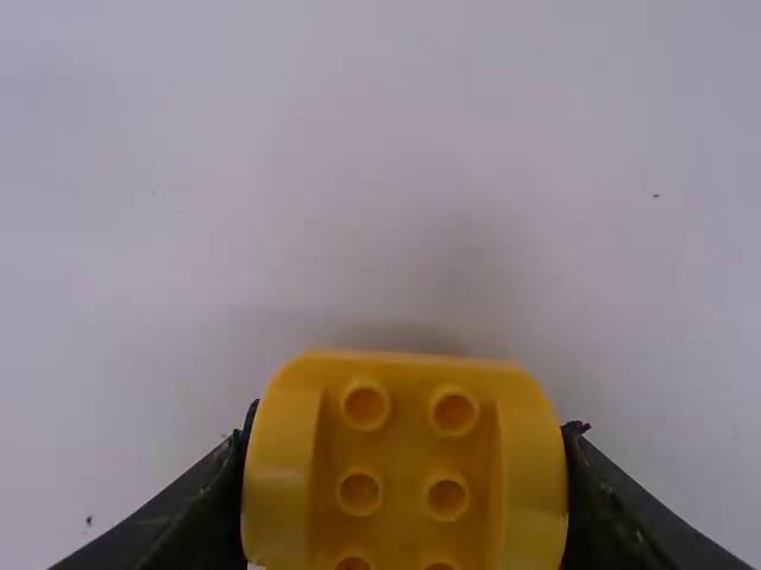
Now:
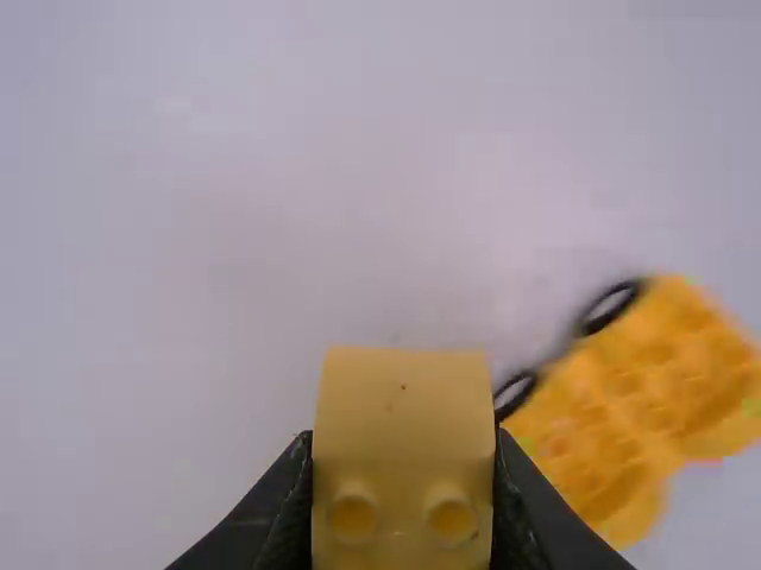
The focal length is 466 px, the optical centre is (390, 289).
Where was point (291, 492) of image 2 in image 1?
on the gripper
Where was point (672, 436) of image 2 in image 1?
out of view
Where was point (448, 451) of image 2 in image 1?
moved
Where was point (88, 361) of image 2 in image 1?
out of view
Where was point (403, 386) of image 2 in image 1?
moved
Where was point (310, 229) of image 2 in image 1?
out of view
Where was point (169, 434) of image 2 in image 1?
out of view
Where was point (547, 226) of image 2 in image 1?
[191, 313]
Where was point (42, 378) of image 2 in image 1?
out of view
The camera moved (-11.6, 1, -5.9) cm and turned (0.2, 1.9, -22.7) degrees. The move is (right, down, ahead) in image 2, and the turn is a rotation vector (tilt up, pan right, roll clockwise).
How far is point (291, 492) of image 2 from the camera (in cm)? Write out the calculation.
Match in image 1: it moves with the camera, so can't triangulate
Depth ≈ 7.0 cm
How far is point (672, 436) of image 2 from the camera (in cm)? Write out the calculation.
Match in image 1: out of view, so can't triangulate
Depth ≈ 15.5 cm
